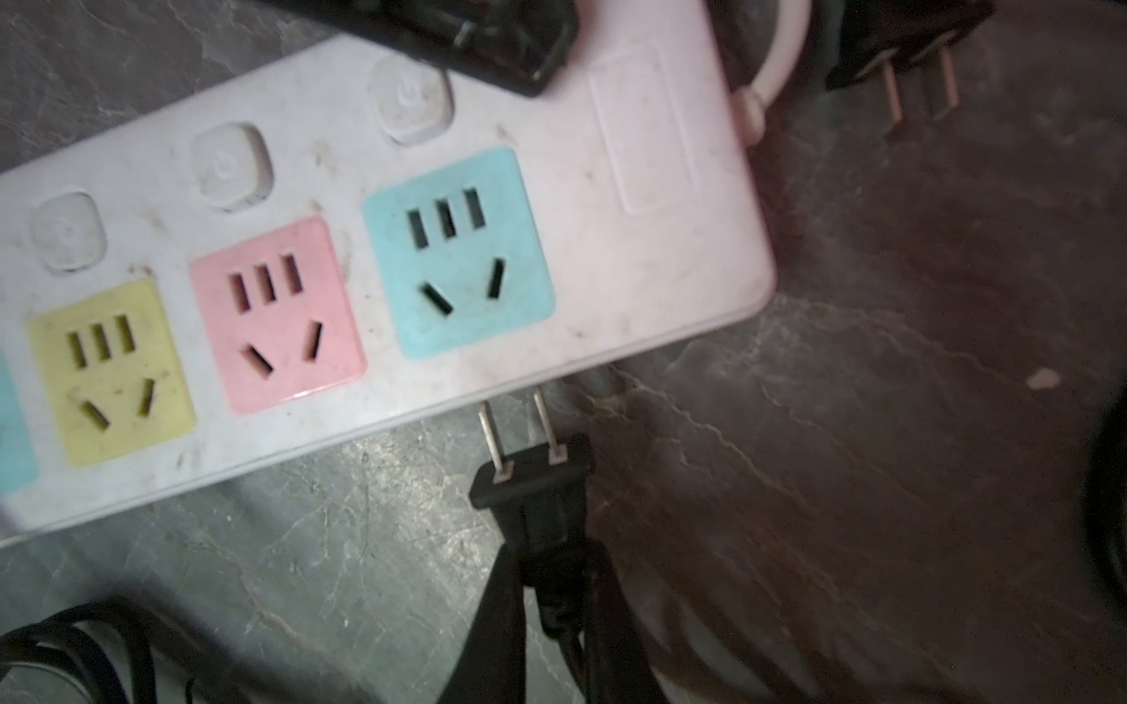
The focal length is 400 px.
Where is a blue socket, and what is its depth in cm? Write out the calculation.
Pixel: (458, 249)
Endpoints: (381, 276), (536, 231)
Size in the image = sqrt((536 - 381)^2 + (276 - 231)^2) = 161 px
Actual size ≈ 3.3 cm
Depth = focal length * actual size / size in the image = 400 * 3.3 / 161 = 8.2 cm
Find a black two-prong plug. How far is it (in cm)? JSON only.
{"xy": [530, 481], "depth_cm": 8.3}
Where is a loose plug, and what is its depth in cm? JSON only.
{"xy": [898, 31], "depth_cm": 8.8}
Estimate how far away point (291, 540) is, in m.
0.119
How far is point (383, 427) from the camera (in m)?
0.084
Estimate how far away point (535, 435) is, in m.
0.112
